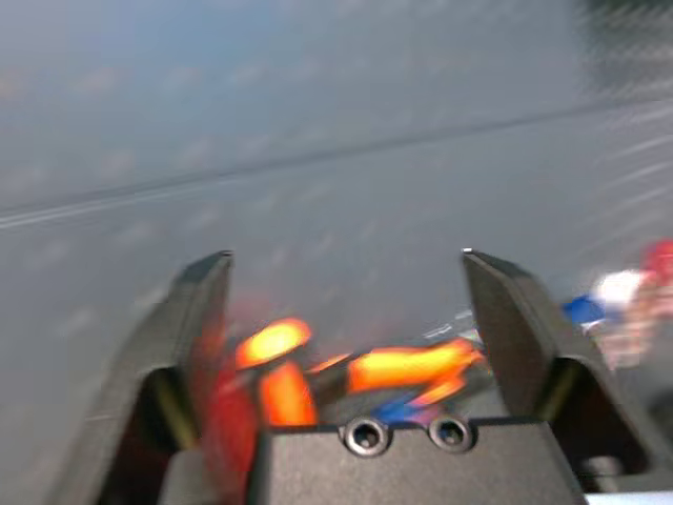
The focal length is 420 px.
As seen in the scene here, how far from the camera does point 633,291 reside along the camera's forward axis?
0.434m

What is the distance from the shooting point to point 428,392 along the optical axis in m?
0.295

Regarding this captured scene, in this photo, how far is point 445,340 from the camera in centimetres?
31.1

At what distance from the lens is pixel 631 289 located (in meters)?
0.432

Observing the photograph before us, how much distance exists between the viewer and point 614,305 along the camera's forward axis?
0.416 metres

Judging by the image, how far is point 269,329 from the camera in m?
0.240
